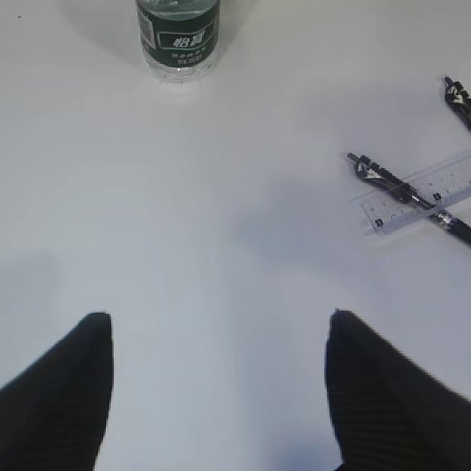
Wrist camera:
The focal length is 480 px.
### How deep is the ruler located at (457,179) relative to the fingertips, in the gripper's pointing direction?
269 mm

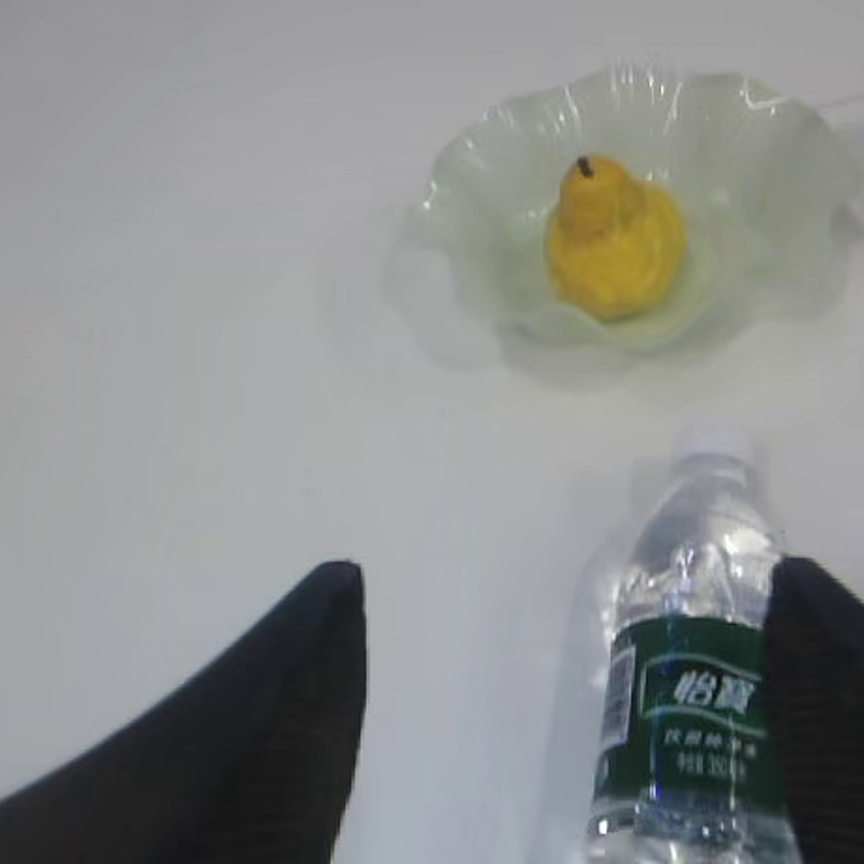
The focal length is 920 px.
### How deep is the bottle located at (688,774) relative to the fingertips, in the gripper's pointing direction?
101 mm

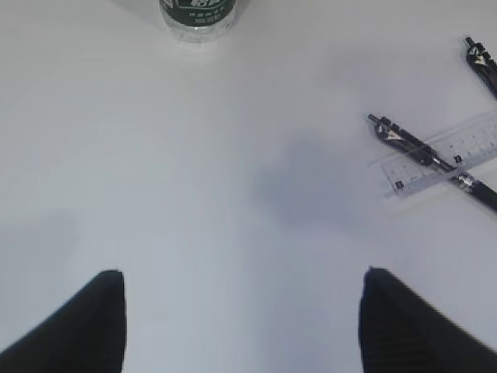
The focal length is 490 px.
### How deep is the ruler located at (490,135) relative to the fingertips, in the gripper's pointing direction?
269 mm

